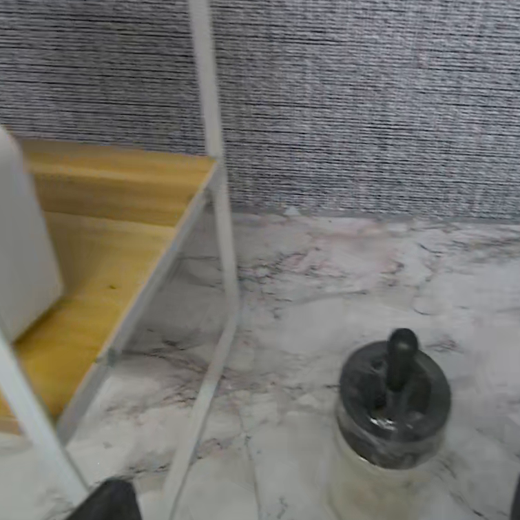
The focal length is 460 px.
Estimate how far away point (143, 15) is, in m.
0.479
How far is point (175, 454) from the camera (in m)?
0.341
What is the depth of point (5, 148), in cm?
17.6
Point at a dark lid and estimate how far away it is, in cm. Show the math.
Location: (394, 398)
Edges: (342, 431), (444, 376)
Span in the image = √((444 - 342)² + (431 - 376)²) = 116 px
Actual span ≈ 6.3 cm
Depth = focal length × actual span / span in the image = 460 × 6.3 / 116 = 25.0 cm
